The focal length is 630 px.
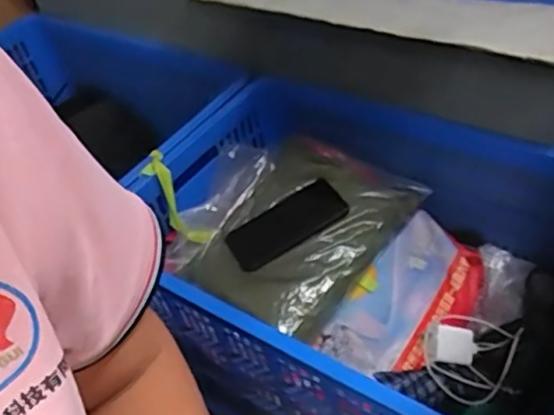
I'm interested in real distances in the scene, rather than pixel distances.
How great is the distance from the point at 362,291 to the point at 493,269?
0.633 ft

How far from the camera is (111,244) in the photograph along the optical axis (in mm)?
326

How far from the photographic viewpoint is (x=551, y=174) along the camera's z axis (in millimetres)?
787

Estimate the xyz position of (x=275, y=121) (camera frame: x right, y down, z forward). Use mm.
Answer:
(-2, -136, 995)

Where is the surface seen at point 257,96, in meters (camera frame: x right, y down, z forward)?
(-0.031, -0.178, 1.010)

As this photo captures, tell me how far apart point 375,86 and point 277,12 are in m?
0.166

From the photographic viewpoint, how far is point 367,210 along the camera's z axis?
864 mm

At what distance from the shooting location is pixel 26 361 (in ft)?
0.776

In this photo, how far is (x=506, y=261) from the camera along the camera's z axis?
0.876m

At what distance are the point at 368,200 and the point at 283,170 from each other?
166mm

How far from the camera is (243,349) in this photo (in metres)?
0.743

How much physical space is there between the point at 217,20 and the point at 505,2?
446 millimetres

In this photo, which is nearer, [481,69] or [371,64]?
[481,69]

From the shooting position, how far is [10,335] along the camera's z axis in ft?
0.762

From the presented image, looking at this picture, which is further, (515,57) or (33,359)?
(515,57)

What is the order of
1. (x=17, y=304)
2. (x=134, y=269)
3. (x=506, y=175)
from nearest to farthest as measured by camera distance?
(x=17, y=304)
(x=134, y=269)
(x=506, y=175)

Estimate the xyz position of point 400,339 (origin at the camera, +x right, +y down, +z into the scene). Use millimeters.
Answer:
(158, 170, 798)

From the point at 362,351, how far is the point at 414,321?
78mm

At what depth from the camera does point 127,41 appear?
1.138m

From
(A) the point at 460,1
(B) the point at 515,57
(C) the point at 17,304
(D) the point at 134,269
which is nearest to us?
(C) the point at 17,304

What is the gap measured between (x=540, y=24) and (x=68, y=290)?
63.7 cm

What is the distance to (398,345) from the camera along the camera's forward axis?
796mm
